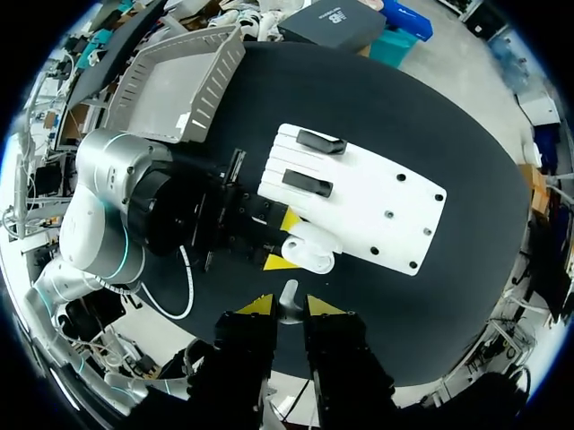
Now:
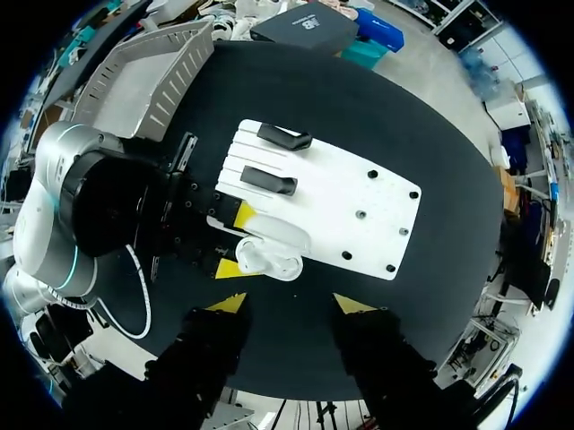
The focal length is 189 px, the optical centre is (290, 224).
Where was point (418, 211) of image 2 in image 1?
[442, 213]
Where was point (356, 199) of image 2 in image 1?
[385, 200]
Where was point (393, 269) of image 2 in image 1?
[415, 265]
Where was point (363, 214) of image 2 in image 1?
[391, 214]
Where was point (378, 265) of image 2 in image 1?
[401, 261]
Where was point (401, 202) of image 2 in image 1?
[426, 204]
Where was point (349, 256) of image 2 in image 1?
[376, 252]
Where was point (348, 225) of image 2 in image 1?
[377, 223]
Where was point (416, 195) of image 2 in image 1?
[441, 198]
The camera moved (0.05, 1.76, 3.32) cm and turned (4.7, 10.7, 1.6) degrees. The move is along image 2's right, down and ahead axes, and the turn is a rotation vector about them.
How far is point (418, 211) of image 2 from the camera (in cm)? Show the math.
Match in image 1: (442, 213)
Lens distortion: too large to triangulate
Depth by eye ≈ 26.4 cm
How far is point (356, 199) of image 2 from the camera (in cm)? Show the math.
Match in image 1: (385, 200)
Lens distortion: too large to triangulate
Depth by eye ≈ 24.9 cm
